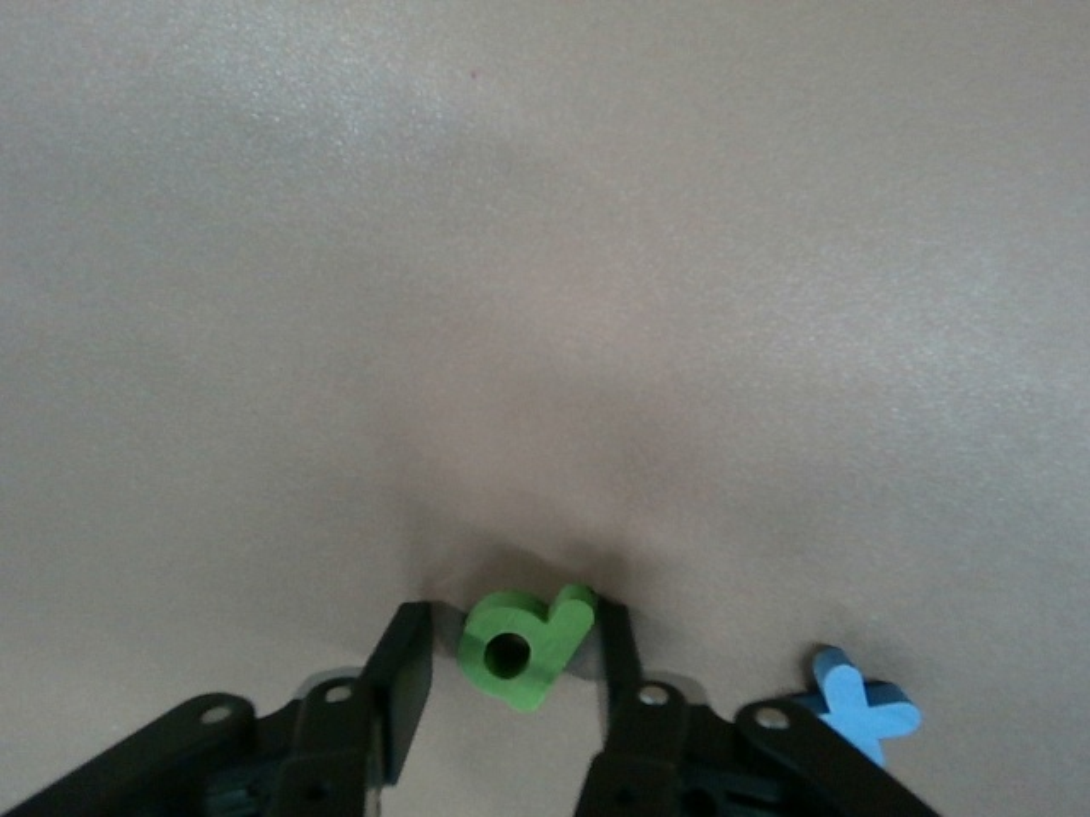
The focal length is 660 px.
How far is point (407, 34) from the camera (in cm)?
12.9
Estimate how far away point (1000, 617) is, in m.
0.145
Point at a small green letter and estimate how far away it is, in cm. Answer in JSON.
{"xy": [520, 642], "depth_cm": 15.5}
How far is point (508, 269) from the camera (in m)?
0.138
